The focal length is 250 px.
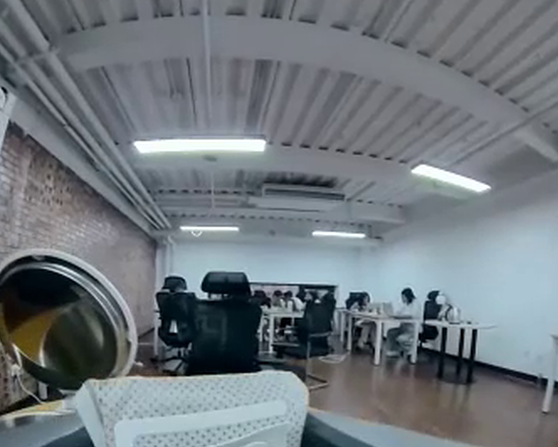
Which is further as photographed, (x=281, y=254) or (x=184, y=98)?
(x=281, y=254)

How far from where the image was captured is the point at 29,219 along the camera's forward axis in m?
1.480

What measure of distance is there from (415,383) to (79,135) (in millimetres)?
4354

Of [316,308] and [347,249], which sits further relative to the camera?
[347,249]

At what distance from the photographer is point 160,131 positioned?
268.9 cm

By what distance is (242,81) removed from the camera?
2.196 meters

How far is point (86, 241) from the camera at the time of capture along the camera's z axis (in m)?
2.380

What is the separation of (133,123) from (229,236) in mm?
2573

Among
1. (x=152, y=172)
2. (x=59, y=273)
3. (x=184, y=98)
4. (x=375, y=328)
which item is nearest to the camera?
(x=59, y=273)

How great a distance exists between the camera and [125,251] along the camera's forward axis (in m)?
3.487

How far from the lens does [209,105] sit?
225.5 centimetres

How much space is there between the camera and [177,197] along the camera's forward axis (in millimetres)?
4227

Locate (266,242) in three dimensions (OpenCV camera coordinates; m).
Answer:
(-0.220, 0.340, 4.602)

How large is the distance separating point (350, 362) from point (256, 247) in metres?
2.451

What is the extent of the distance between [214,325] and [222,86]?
6.653 feet

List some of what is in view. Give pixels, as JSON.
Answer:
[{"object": "white mesh tea bag", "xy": [189, 437]}]

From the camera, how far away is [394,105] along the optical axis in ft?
8.196

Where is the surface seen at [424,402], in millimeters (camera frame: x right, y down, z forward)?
(1497, 1594, 1976)
